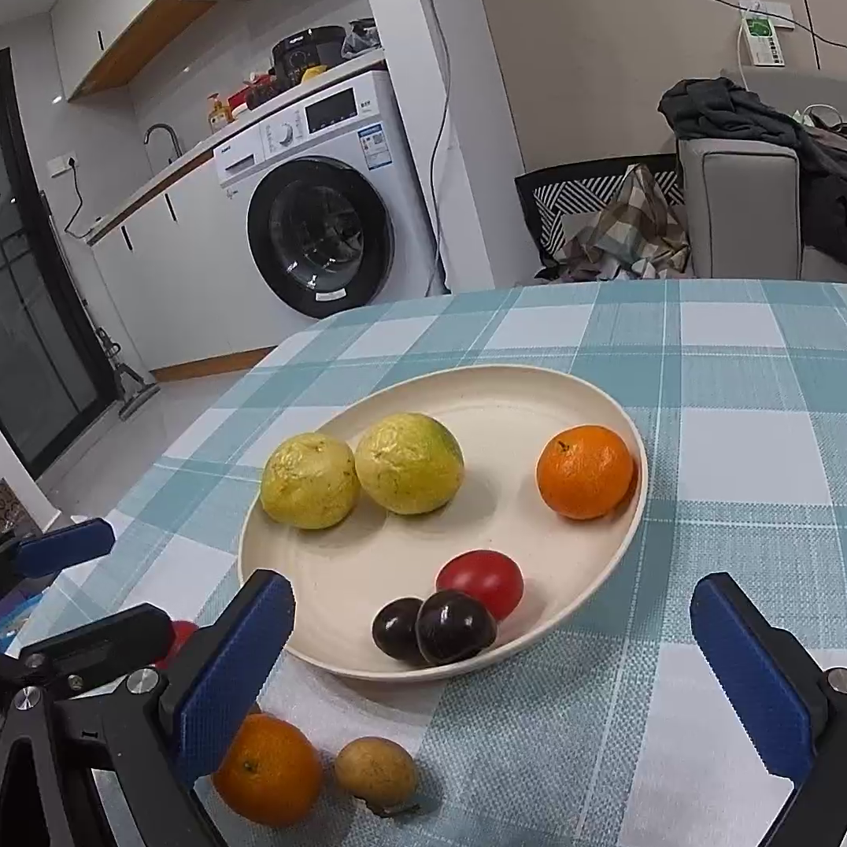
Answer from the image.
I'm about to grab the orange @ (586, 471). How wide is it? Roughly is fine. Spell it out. four centimetres
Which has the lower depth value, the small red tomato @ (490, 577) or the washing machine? the small red tomato
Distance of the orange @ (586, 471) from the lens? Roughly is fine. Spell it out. nineteen centimetres
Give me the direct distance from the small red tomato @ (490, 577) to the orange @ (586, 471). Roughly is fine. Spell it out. six centimetres
